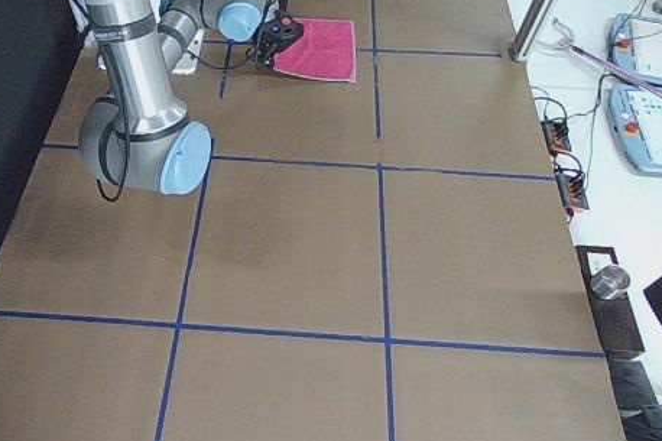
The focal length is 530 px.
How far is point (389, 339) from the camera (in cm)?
100.5
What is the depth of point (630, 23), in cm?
164.2
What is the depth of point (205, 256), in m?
1.103
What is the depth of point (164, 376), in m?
0.967
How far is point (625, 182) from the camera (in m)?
1.340
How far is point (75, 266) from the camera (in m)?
1.092
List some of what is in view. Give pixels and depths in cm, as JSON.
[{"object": "long grabber stick tool", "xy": [570, 41], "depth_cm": 161.8}, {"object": "silver metal cup", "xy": [612, 281], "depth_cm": 108.7}]
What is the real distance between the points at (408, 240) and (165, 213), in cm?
52.4
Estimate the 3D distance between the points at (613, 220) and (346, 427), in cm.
83.2
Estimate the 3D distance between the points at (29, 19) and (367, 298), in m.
1.056
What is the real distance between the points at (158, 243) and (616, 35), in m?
1.478
